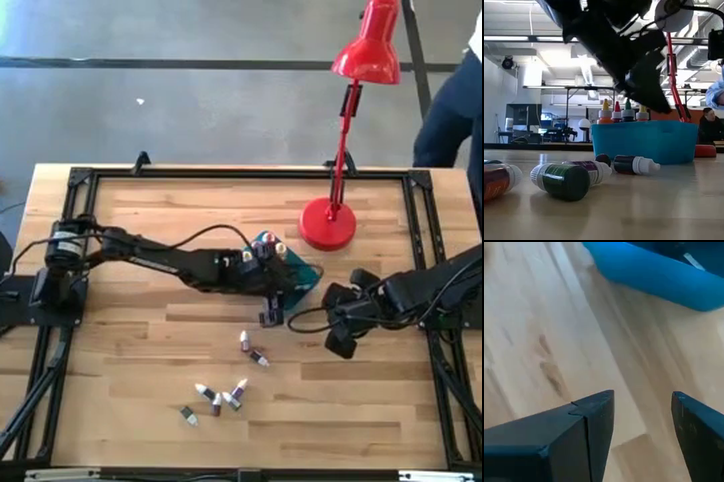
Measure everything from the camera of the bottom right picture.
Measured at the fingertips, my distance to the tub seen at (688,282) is 8 centimeters.
